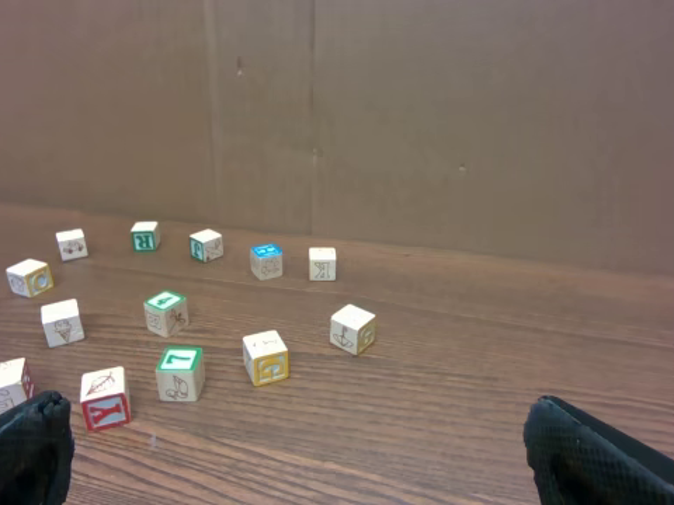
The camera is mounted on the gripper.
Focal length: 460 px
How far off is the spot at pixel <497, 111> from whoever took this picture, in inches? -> 21.0 inches from the camera.
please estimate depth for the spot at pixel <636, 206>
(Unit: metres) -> The depth is 0.545 metres.
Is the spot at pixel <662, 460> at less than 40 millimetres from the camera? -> No
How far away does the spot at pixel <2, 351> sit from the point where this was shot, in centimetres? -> I'd say 39.0 centimetres.
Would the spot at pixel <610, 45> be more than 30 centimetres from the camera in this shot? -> Yes
